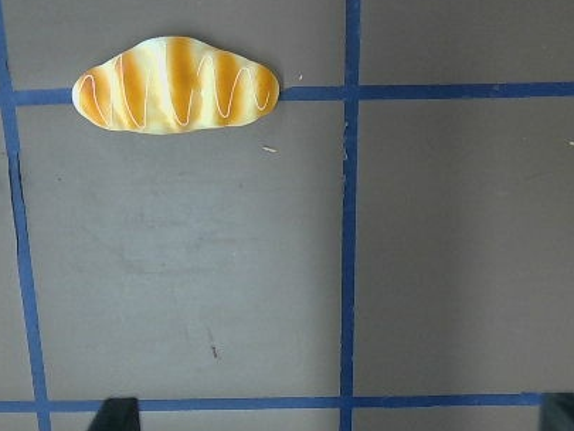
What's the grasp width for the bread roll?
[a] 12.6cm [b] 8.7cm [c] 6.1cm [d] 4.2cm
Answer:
[c]
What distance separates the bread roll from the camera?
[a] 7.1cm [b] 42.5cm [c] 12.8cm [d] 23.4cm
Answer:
[b]
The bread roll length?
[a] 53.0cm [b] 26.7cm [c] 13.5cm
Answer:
[c]
